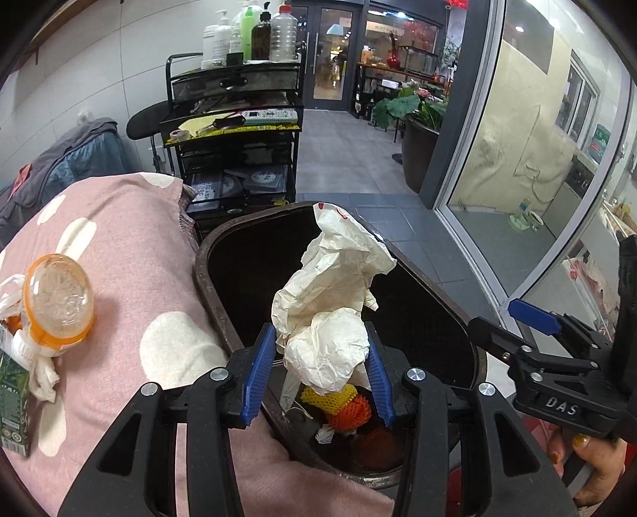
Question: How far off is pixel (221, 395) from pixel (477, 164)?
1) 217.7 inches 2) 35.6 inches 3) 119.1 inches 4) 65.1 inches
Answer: 4

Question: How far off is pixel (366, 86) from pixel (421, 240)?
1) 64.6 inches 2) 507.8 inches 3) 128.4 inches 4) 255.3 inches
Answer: 3

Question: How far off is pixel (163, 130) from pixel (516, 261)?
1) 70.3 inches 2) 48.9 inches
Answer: 1

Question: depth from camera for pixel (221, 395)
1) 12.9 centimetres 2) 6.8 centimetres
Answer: 2

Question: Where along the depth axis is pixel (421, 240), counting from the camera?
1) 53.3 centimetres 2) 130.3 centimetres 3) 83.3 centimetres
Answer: 2

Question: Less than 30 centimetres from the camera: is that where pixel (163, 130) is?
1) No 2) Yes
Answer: 1

